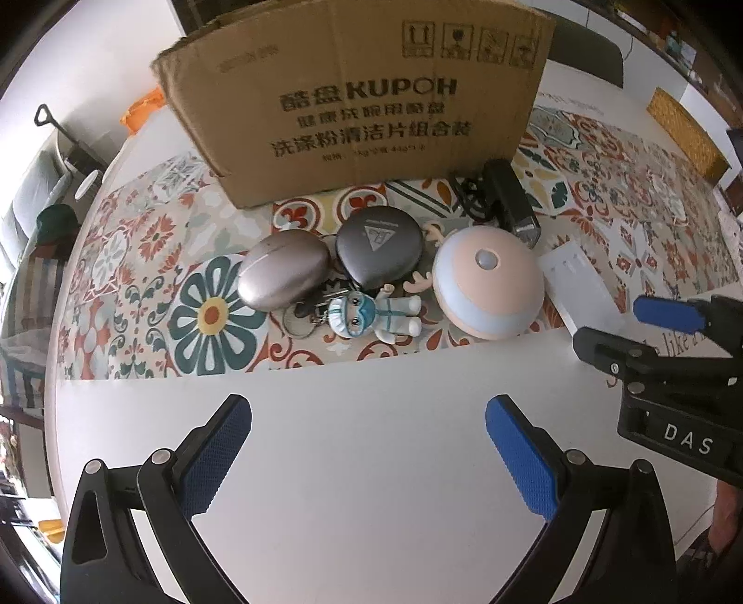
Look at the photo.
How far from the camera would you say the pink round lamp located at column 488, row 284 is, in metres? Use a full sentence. In camera coordinates, the pink round lamp located at column 488, row 284 has a depth of 0.140 metres.
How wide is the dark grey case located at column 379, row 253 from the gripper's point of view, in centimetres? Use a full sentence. The dark grey case located at column 379, row 253 has a width of 5.2 centimetres.
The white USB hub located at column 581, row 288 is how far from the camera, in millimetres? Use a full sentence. The white USB hub located at column 581, row 288 appears at a camera distance of 152 millimetres.
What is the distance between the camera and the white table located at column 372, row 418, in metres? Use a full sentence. The white table located at column 372, row 418 sits 0.155 metres from the camera.
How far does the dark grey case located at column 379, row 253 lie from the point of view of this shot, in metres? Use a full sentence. The dark grey case located at column 379, row 253 has a depth from the camera of 0.159 metres.
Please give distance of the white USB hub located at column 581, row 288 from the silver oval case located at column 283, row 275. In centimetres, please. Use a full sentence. As the crow flies, the white USB hub located at column 581, row 288 to the silver oval case located at column 283, row 275 is 19.2 centimetres.
